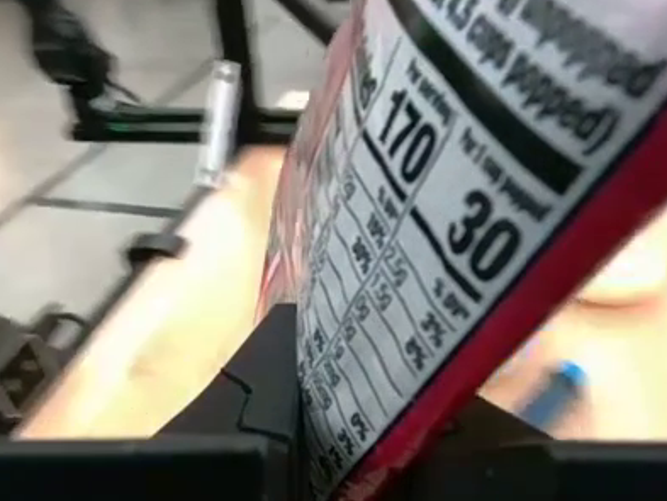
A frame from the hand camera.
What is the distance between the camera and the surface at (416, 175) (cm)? 6.1 cm
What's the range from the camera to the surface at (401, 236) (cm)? 6.2 cm
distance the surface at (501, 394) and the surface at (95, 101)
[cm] 64.2 cm
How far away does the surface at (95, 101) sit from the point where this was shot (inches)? 28.5 in
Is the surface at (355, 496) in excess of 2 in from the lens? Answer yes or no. yes
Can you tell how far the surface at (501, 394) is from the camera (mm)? 356 mm
